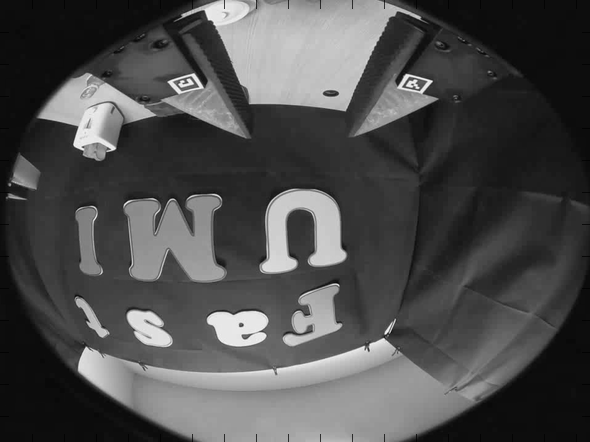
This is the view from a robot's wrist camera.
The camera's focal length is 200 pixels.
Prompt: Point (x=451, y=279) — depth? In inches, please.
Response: Around 20.8 inches.

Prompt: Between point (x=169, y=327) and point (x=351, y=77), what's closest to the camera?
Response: Point (x=351, y=77).

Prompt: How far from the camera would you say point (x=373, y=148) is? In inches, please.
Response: Around 26.6 inches.

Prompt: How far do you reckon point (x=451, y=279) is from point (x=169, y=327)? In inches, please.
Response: Around 44.3 inches.

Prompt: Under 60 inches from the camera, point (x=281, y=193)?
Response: Yep.

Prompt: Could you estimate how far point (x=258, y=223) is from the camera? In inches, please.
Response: Around 25.2 inches.

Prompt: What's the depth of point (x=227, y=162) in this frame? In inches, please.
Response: Around 23.5 inches.

